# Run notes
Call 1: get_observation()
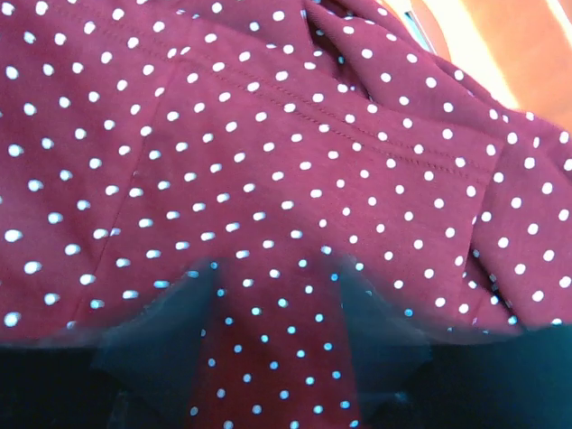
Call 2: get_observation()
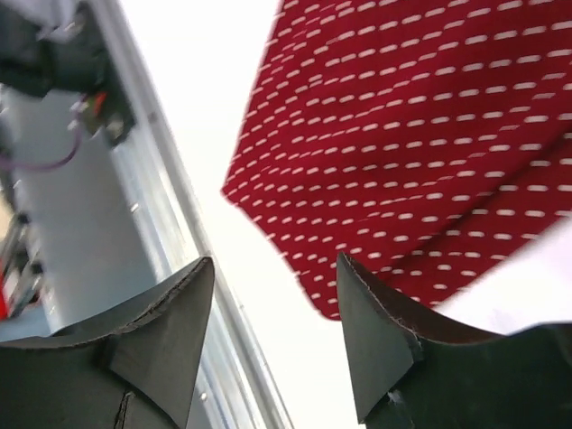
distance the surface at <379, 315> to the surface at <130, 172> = 428 mm.
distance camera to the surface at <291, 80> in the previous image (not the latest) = 144 mm.
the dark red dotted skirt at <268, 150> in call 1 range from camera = 138 mm.
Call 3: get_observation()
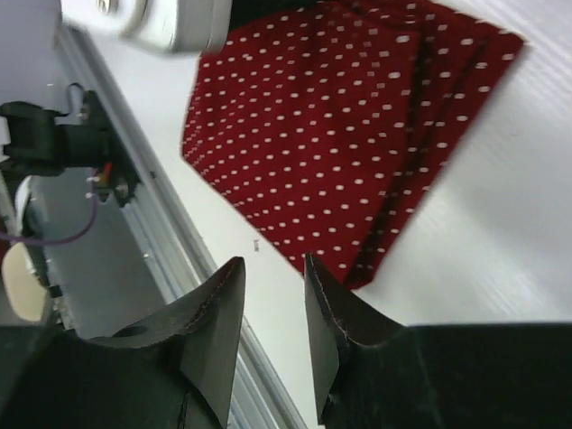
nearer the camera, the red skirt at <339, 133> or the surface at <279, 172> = The red skirt at <339, 133>.
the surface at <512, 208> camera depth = 192 mm.
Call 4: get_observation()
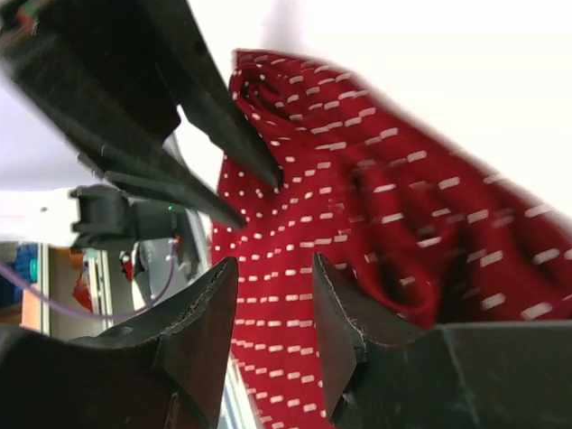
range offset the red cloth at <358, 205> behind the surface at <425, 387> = 121 mm.
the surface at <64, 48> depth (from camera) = 137 mm.
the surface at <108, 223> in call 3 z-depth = 583 mm.
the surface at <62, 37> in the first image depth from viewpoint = 135 mm.
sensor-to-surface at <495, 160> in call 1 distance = 147 mm.
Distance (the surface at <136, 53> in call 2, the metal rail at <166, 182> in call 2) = 153 mm.
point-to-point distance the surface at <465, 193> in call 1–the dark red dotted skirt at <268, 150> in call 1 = 82 mm.
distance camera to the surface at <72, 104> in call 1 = 136 mm.
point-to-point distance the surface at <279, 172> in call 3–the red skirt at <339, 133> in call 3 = 66 mm.
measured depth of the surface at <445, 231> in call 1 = 143 mm.
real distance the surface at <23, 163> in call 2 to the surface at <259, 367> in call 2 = 685 mm.
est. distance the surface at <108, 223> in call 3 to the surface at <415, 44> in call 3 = 538 mm.
